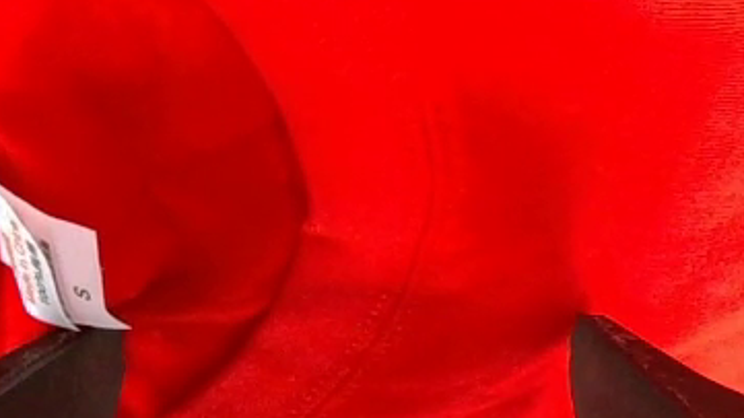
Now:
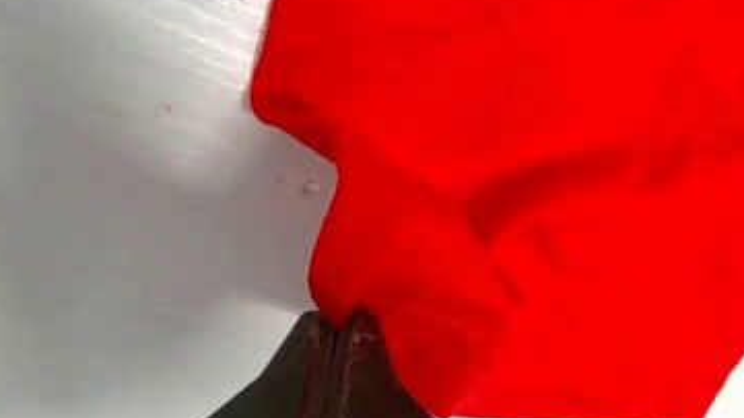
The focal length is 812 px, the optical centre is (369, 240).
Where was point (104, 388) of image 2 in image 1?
out of view
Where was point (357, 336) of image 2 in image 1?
on the gripper
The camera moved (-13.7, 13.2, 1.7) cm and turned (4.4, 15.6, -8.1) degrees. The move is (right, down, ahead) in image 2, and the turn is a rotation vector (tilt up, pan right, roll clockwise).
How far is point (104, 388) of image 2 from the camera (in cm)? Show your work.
In image 1: out of view, so can't triangulate
Estimated depth ≈ 19.0 cm
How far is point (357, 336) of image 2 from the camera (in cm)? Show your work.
In image 1: it moves with the camera, so can't triangulate
Estimated depth ≈ 12.6 cm
